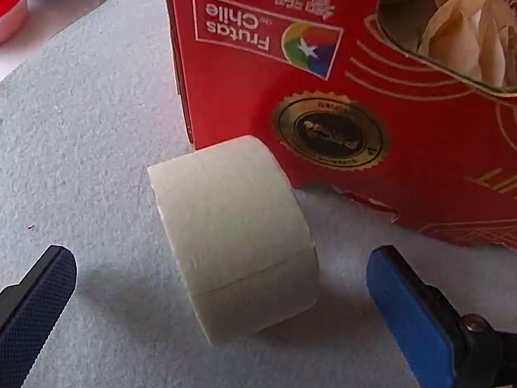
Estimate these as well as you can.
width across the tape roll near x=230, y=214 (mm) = 27
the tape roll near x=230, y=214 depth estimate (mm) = 69
